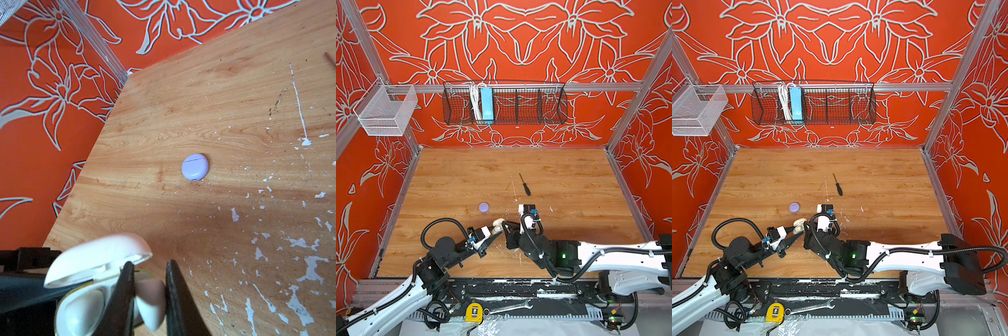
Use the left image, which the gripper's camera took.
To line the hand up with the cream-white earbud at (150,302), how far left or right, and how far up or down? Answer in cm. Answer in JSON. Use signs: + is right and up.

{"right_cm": 0.1, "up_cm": -0.4}

